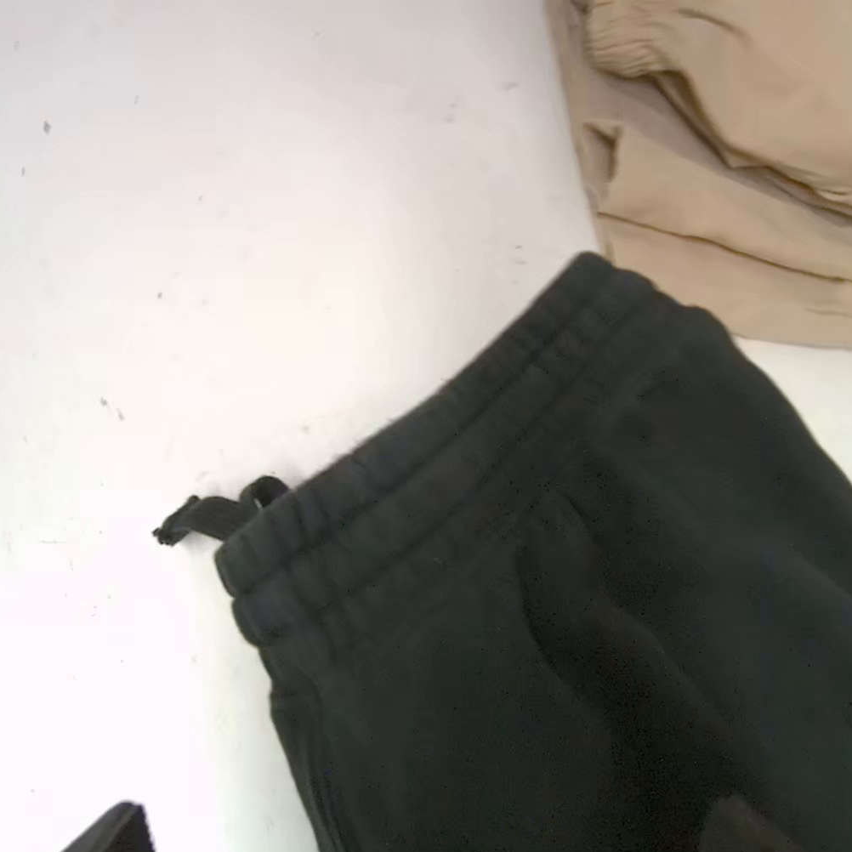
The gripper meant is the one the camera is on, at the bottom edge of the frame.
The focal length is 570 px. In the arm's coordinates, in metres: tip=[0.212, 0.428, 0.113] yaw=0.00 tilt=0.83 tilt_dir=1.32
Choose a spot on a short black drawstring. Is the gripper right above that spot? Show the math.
Short black drawstring: at (199, 519)
Where the gripper would land: (343, 769)
Offset right in the picture ≈ -0.053 m
Offset up in the picture ≈ 0.074 m
Picture right, in the arm's axes = (cos(yaw), sin(yaw)) = (cos(0.00), sin(0.00)) = (1.000, 0.000)
Picture up, in the arm's axes = (-sin(yaw), cos(yaw)) = (0.000, 1.000)
Move = offset right · picture right + offset up · picture up = -0.053 · (1.000, 0.000) + 0.074 · (0.000, 1.000) = (-0.053, 0.074) m
Target = tip + move = (0.212, 0.428) + (-0.053, 0.074) = (0.159, 0.502) m
Length of the move = √((-0.053)² + 0.074²) = 0.091 m
Lined up (within 0.02 m)? 0.091 ≥ 0.02, so no
